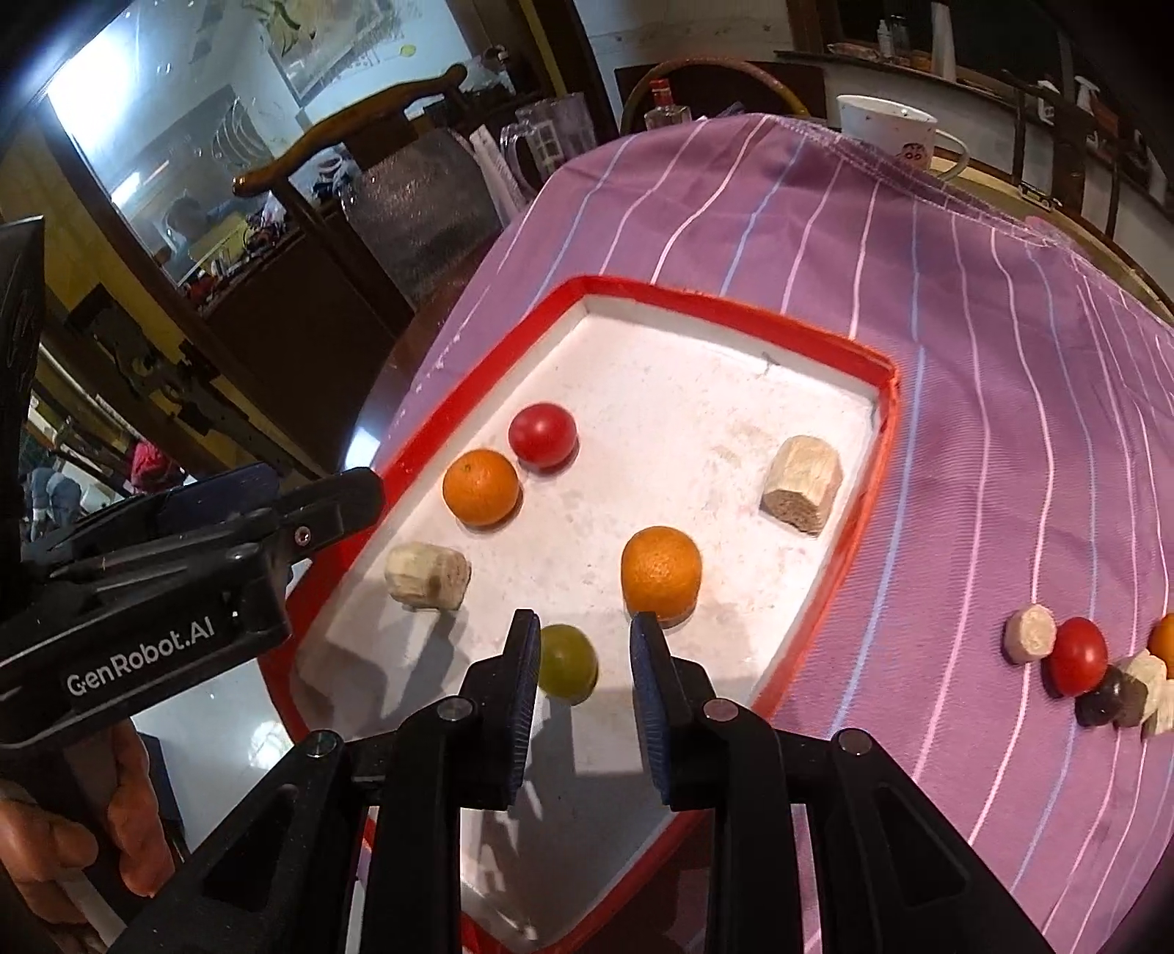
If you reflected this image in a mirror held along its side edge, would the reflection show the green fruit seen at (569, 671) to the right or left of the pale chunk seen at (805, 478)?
right
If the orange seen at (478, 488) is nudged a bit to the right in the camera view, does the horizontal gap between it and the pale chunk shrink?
yes
